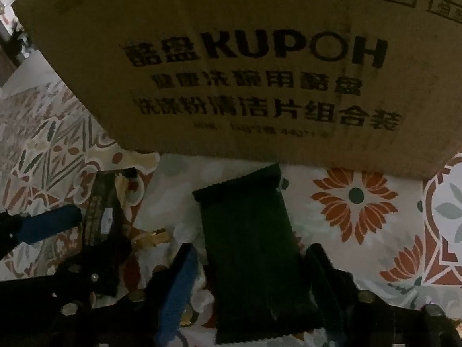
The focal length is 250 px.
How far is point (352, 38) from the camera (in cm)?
6.4
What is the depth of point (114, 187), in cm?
15.4
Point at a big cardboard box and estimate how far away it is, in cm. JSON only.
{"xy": [361, 38], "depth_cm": 6.3}
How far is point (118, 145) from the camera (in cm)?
18.9
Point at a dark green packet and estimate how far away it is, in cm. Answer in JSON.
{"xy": [262, 288], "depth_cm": 11.4}
